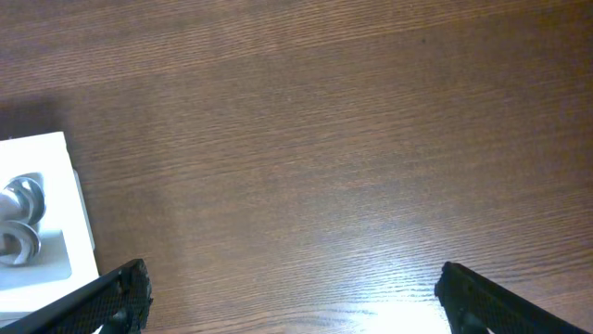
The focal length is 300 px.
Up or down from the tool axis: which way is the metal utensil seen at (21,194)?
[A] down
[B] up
A
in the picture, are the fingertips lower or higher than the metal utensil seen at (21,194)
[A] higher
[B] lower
B
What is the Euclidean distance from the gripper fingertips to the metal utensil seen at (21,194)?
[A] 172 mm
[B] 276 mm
B
